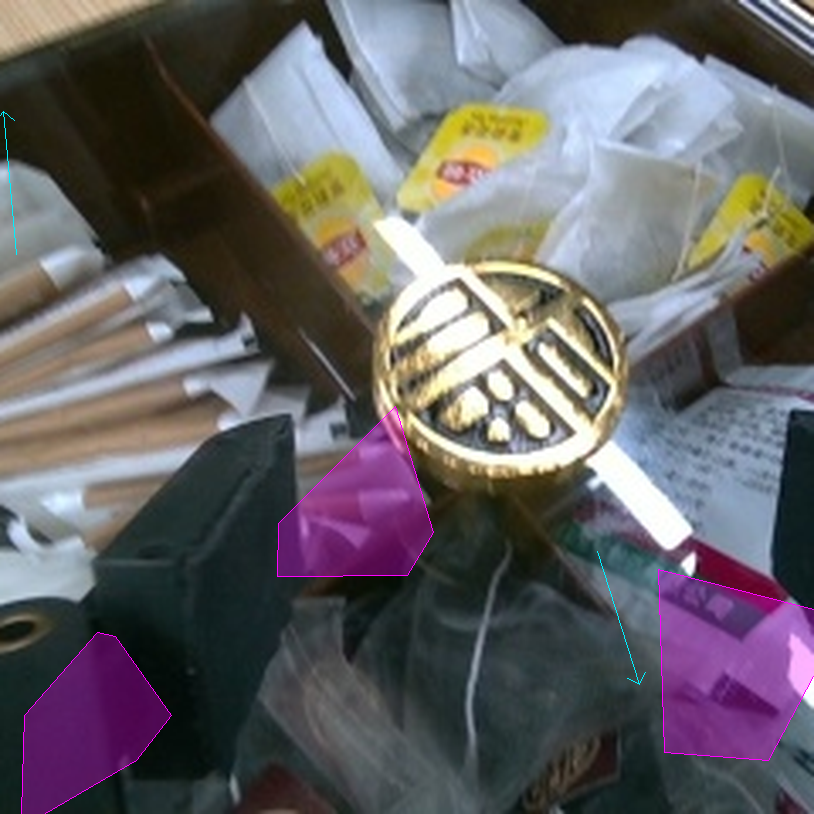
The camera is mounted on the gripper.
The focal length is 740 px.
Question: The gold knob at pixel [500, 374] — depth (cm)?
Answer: 9.2 centimetres

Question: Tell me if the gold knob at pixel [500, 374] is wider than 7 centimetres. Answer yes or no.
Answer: no

